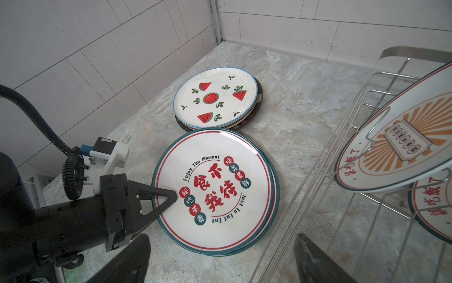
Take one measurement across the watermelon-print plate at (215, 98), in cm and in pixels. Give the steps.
Actual size ≈ 20.5 cm
Opposite edges: (174, 99), (257, 95)
Size in the image = √((257 - 174)² + (99 - 95)²) = 83 px
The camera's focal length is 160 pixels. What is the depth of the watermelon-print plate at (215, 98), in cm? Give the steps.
Distance = focal length · actual size / size in the image = 160 · 20.5 / 83 = 39.5 cm
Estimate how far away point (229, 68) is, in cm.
42.7
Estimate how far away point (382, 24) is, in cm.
34.3
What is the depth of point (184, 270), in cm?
24.4
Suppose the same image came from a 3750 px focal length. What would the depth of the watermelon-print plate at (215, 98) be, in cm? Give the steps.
Distance = focal length · actual size / size in the image = 3750 · 20.5 / 83 = 926.2 cm
